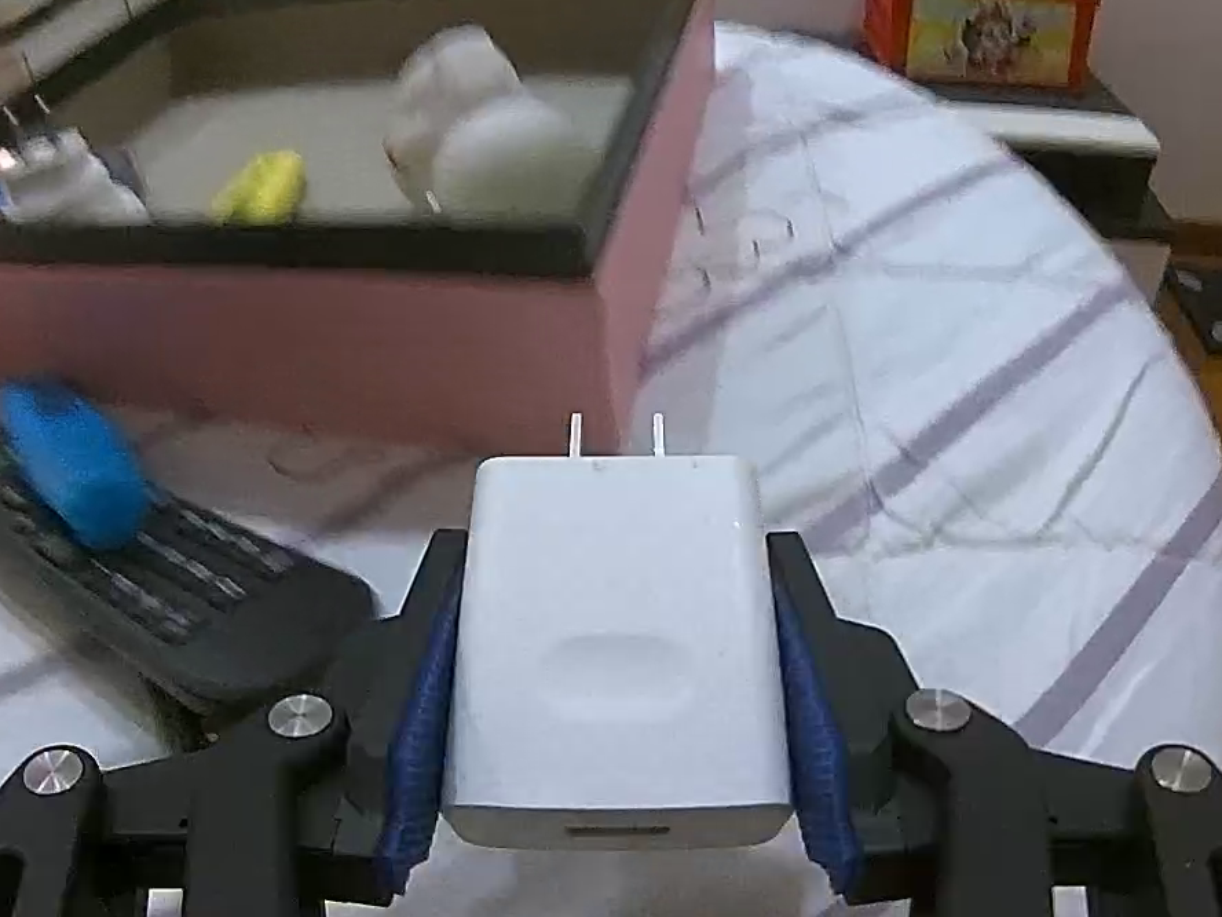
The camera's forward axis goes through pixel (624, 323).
<question>Give three numbers, x, y, z, in inches: the position of the white plug-in charger relative to the camera, with axes x right, y down, z forward.</question>
<answer>(0.0, 1.5, 3.5)</answer>
<question>Where in 3D space is the black remote control, relative to the camera? Use the camera axes x right, y down, z forward and give the answer in inches.</question>
<answer>(-2.5, 1.9, 5.1)</answer>
